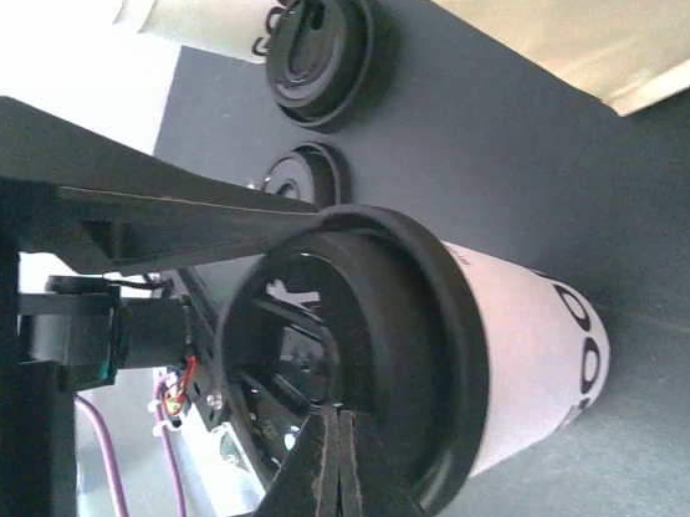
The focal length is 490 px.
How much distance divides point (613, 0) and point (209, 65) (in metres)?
0.438

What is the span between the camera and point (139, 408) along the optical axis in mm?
556

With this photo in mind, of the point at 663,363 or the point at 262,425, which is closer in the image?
the point at 262,425

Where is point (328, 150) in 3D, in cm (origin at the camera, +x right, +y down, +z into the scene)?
(-1.1, -6.9, 31.3)

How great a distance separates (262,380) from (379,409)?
4.9 cm

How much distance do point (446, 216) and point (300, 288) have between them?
5.31 inches

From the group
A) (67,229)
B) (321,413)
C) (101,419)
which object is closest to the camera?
(321,413)

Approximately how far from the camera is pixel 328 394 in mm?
116

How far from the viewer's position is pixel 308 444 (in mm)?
78

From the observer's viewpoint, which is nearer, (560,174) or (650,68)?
(650,68)

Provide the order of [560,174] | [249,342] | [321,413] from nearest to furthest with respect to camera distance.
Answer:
[321,413] < [249,342] < [560,174]

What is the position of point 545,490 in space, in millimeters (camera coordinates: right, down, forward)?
(81, 94, 197)

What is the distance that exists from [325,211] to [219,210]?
0.029 metres

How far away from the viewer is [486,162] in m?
0.232

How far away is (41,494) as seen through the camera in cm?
11.2

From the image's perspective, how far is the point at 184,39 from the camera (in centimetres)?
32.0

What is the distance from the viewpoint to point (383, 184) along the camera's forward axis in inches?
11.14

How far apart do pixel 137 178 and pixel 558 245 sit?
16.6 cm

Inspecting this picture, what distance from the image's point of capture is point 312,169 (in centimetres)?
30.5

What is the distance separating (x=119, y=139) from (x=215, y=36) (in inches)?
14.61

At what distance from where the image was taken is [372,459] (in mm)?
73

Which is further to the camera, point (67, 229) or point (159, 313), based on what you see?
point (159, 313)

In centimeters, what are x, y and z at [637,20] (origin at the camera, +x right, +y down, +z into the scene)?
(7.5, -6.2, 12.9)
